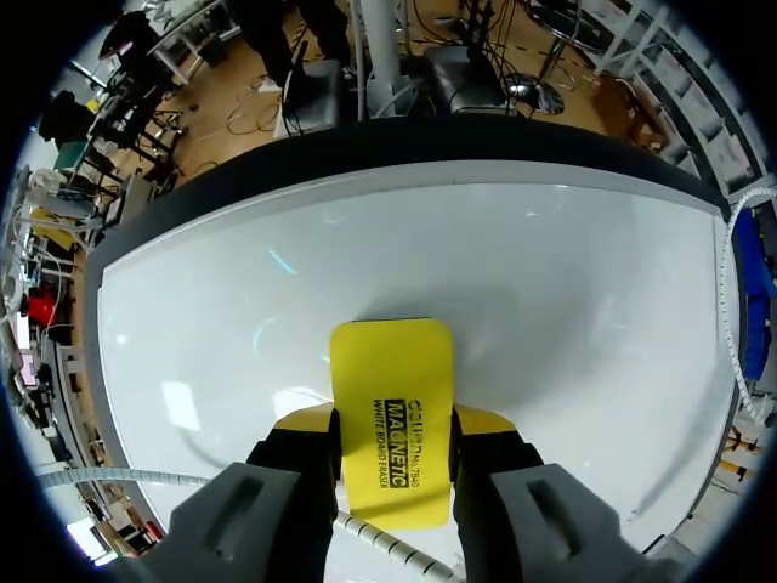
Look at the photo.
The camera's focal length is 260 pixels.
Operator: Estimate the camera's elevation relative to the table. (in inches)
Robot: Approx. 4.9 inches
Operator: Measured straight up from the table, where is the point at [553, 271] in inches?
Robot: Approx. 0.0 inches
